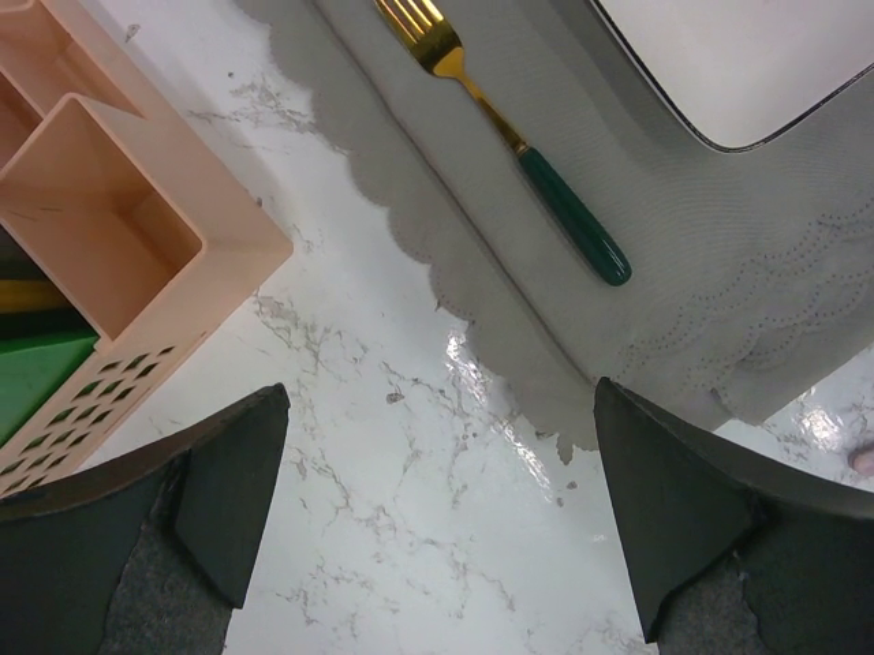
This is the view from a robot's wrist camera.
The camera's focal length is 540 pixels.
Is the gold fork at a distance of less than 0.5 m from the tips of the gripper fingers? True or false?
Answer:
True
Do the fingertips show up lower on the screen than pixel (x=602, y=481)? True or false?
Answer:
False
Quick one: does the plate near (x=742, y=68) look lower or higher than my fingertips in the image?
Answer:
Higher
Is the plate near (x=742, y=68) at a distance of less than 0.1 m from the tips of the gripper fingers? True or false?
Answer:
False
